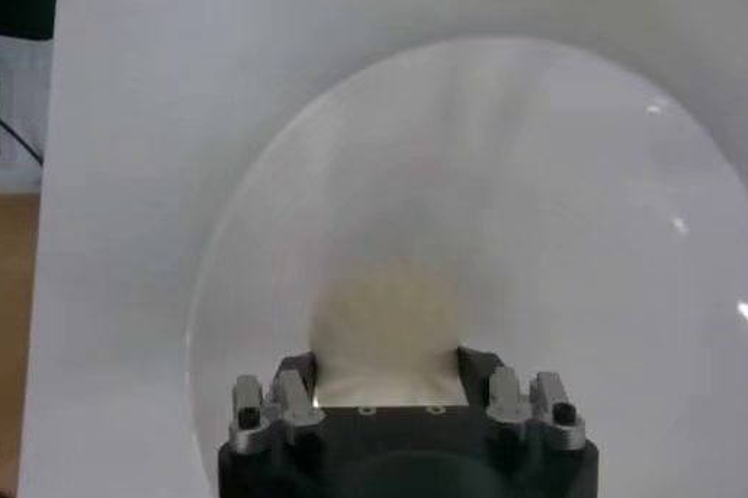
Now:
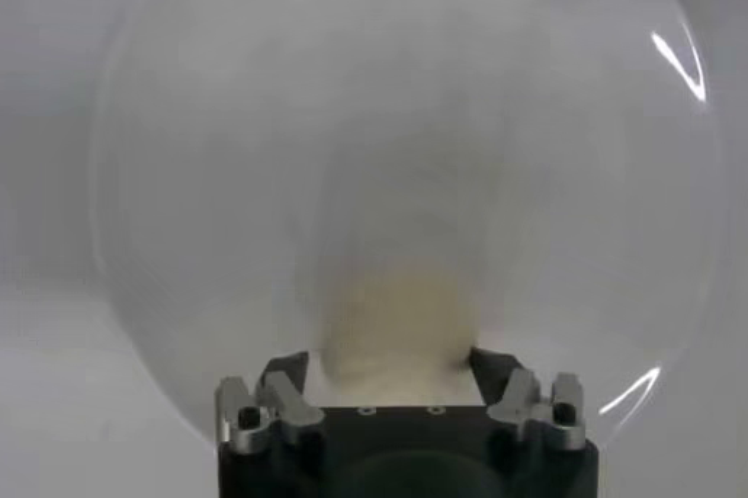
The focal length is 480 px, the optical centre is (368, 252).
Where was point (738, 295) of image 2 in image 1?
out of view
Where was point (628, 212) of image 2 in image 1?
[683, 359]
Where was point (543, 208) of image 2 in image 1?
[601, 356]
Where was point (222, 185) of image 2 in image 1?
[300, 347]
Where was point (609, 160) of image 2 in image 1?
[664, 310]
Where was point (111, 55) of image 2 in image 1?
[199, 226]
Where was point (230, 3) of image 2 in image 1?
[312, 184]
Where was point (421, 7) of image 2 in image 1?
[487, 175]
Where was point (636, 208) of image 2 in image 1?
[692, 355]
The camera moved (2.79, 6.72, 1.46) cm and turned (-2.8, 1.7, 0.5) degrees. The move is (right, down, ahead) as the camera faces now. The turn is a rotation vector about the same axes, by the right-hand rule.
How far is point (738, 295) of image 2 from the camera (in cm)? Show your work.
Same point in image 1: out of view, so can't triangulate
Depth by eye ≈ 29.3 cm
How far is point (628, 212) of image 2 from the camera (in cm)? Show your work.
Same point in image 1: (683, 359)
Lens distortion: small
Corrected for the turn = (683, 359) rotated by (2.8, -1.7, -0.5) degrees = (661, 330)
Parallax in y = 330 − 212 = 118 px
Pixels from centre = 330 − 252 = 78 px
Depth = (focal length × move down − pixels from centre × move ahead) / parallax = (480 × 6.72 − 78 × 1.46) / 118 = (3225.6 − 113.88) / 118 = 3111.72 / 118 = 26.4 cm
